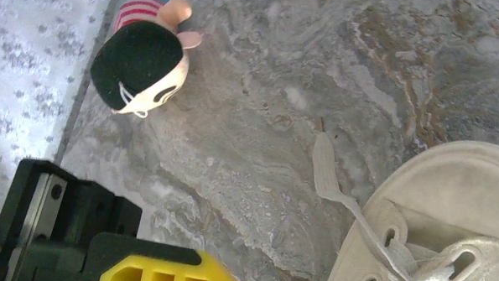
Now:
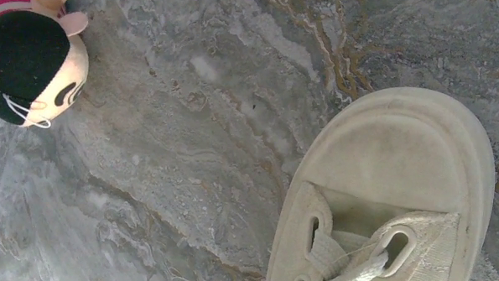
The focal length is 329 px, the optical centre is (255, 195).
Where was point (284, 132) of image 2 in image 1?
[360, 163]
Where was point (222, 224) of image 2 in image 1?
[283, 231]
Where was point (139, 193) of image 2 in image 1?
[206, 191]
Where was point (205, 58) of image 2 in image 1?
[299, 89]
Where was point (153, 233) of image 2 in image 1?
[210, 228]
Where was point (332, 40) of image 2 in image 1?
[418, 97]
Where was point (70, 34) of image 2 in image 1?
[184, 47]
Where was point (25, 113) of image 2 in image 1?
[129, 101]
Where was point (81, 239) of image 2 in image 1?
hidden
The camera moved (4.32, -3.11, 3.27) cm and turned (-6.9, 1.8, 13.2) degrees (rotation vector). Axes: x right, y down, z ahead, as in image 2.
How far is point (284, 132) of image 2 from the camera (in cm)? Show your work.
In image 1: (360, 163)
Lens distortion: small
With the camera's turn undone = (360, 163) rotated by (6.9, -1.8, -13.2) degrees = (336, 101)
Parallax in x = 336 - 284 = 52 px
Pixels from centre = 336 - 255 = 81 px
Depth = (focal length × move right - pixels from centre × move ahead) / parallax = (329 × 4.32 - 81 × 3.27) / 52 = (1421.28 - 264.87) / 52 = 1156.41 / 52 = 22.2 cm
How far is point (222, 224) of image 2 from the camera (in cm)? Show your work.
In image 1: (283, 231)
Lens distortion: small
With the camera's turn undone = (283, 231) rotated by (6.9, -1.8, -13.2) degrees = (275, 185)
Parallax in x = 275 - 222 = 53 px
Pixels from centre = 275 - 255 = 20 px
Depth = (focal length × move right - pixels from centre × move ahead) / parallax = (329 × 4.32 - 20 × 3.27) / 53 = (1421.28 - 65.4) / 53 = 1355.88 / 53 = 25.6 cm
